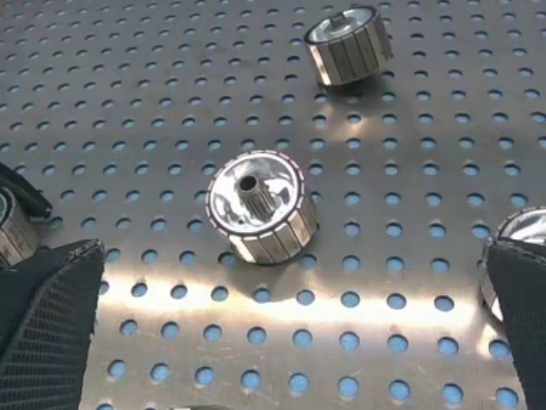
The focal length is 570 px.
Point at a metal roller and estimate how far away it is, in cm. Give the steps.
Location: (348, 46)
Opposite edges: (313, 57), (385, 33)
Apparent size = √((385 - 313)² + (57 - 33)²) = 76 px
True size ≈ 3.5 cm
Depth = focal length × true size / apparent size = 570 × 3.5 / 76 = 26.2 cm
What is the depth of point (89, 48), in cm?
34.6
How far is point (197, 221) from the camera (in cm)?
24.3
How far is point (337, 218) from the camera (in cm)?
23.0
